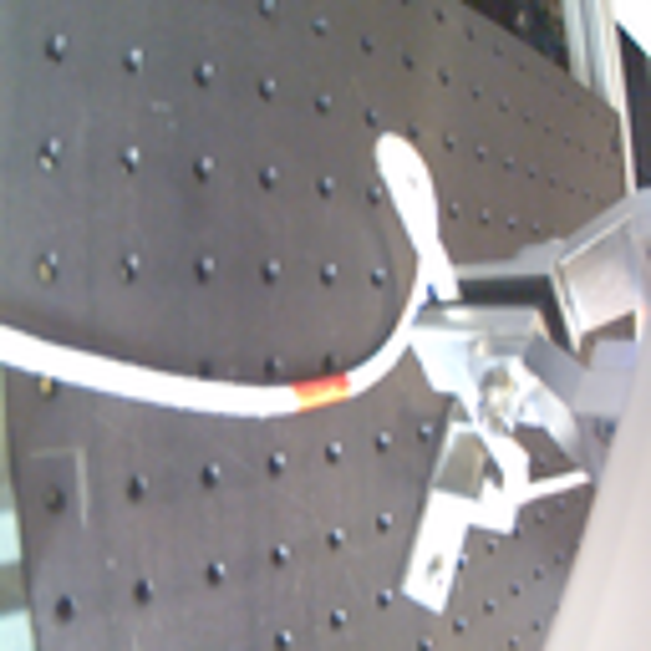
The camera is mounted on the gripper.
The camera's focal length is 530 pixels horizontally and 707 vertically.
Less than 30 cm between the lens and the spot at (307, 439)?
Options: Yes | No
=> Yes
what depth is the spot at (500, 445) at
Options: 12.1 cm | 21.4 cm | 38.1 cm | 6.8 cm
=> 21.4 cm
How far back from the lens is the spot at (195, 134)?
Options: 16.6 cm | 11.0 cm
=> 16.6 cm
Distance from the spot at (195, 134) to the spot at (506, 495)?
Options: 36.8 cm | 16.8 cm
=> 16.8 cm
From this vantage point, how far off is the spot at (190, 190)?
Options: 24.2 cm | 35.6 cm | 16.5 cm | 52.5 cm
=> 16.5 cm
